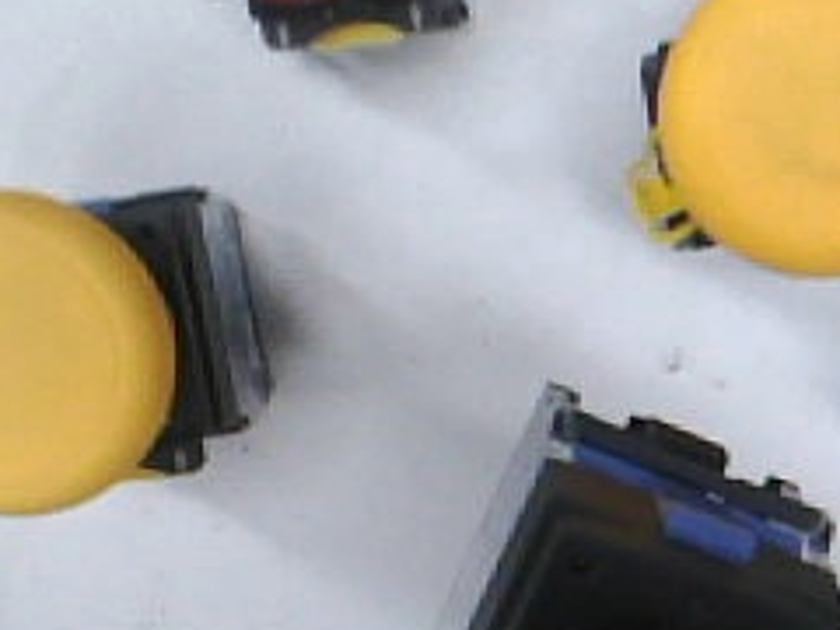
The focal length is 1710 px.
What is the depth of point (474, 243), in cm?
27.8
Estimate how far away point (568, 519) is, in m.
0.149
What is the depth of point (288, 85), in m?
0.273
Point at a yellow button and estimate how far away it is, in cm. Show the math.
Pixel: (5, 316)
Opposite edges: (10, 194), (10, 512)
Size in pixels = 512 - 194 = 318 px
Physical size ≈ 3.8 cm
Depth = focal length · physical size / size in pixels = 1710 · 3.8 / 318 = 20.4 cm
